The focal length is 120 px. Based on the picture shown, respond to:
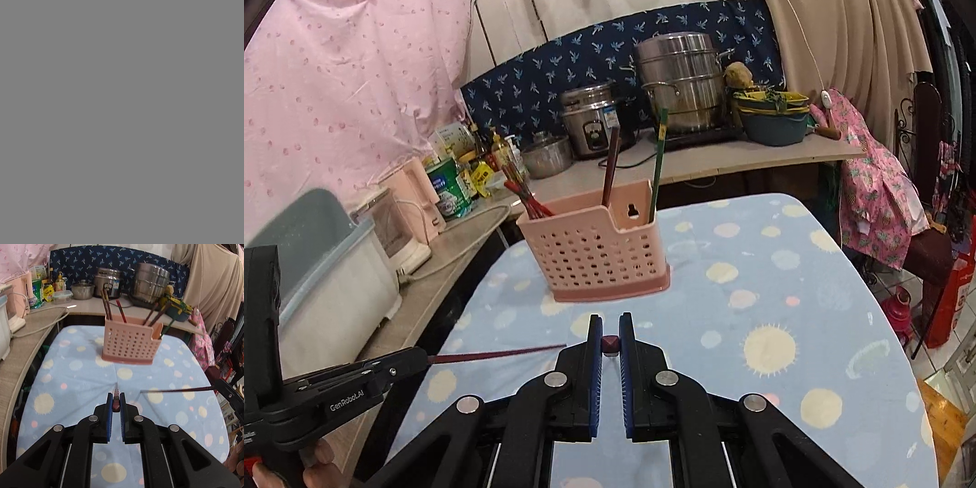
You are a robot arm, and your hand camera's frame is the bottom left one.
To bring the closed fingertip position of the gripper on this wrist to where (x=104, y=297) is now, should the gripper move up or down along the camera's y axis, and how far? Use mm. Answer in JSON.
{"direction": "up", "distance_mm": 235}

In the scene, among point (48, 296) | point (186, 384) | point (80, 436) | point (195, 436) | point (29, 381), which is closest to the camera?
point (80, 436)

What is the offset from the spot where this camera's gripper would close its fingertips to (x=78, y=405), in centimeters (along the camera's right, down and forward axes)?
(-10.2, 6.7, 13.7)

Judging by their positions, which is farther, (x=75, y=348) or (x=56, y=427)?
(x=75, y=348)

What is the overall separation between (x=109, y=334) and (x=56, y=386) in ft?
0.70

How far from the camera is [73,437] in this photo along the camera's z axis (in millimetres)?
61

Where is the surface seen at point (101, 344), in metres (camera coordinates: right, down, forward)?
(-0.078, -0.083, 0.446)

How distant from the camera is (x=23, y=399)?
14.03 inches

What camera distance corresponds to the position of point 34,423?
198mm

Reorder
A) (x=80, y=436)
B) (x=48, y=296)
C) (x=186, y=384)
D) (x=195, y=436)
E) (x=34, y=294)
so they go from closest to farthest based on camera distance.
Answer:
(x=80, y=436) < (x=195, y=436) < (x=186, y=384) < (x=34, y=294) < (x=48, y=296)

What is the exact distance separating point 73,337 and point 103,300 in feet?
0.76

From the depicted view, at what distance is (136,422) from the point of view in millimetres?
76

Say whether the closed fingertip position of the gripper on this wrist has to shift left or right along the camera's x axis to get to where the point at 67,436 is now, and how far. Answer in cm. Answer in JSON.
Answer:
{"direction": "left", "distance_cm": 2.9}

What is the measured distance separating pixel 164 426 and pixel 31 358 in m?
0.42

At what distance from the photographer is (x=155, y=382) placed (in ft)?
1.19

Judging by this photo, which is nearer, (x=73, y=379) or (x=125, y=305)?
(x=73, y=379)

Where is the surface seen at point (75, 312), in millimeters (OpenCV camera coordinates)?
(-257, -302, 563)

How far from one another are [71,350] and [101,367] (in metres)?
0.14

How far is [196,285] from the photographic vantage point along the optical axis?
2.640 ft

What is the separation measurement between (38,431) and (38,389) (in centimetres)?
12.3

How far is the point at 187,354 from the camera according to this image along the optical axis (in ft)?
1.73

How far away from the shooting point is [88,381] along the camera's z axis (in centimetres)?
32.2

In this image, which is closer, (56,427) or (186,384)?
(56,427)

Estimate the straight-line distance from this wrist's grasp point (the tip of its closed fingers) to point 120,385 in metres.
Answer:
0.20

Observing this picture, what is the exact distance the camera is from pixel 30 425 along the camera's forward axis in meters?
0.19

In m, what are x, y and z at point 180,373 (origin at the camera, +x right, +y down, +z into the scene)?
(0.230, 0.028, 0.415)

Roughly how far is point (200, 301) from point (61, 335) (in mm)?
1427
